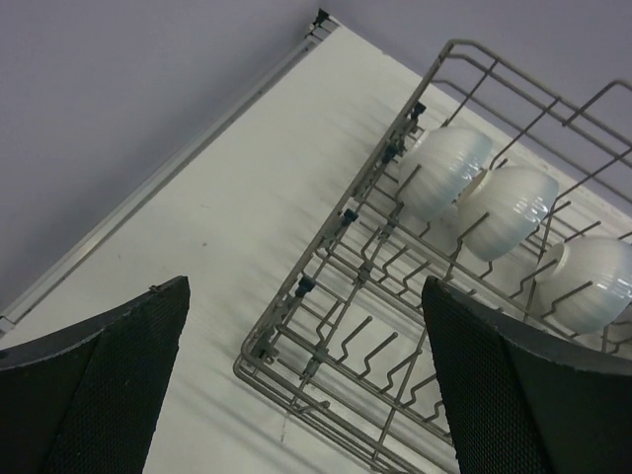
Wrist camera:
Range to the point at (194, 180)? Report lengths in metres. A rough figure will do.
0.46 m
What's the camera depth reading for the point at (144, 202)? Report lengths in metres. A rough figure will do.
0.44 m
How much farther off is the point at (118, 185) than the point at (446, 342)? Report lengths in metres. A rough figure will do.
0.33 m
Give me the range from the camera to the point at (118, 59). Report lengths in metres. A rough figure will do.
0.35 m
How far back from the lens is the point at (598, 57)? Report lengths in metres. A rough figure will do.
0.53 m
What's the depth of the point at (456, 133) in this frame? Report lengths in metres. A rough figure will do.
0.40 m
